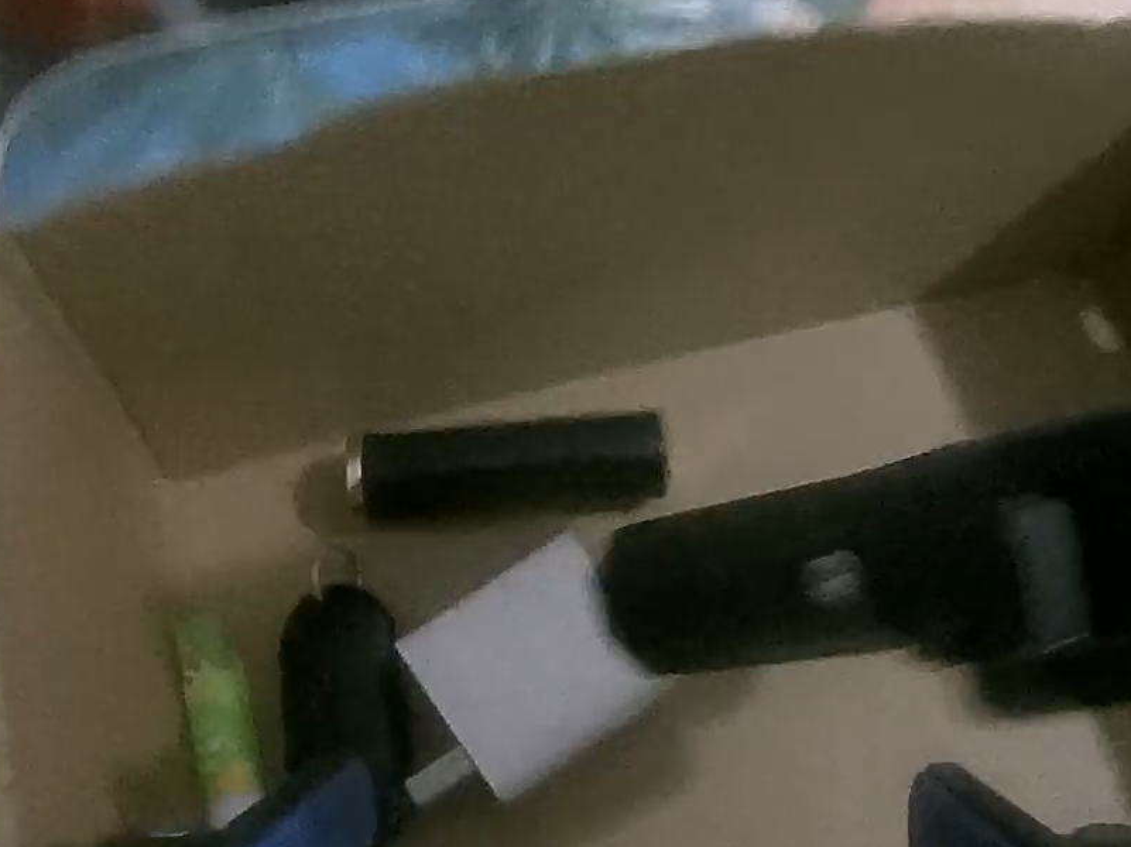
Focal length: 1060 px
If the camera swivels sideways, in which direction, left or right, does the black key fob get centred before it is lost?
left

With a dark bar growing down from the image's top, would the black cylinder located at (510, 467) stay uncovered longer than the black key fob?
no

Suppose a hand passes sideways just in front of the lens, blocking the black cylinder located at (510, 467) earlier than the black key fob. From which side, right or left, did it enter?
right

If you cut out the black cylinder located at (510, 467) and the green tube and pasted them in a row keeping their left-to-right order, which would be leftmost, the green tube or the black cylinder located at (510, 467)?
the green tube

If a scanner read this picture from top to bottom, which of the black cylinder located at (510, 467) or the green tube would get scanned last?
the green tube

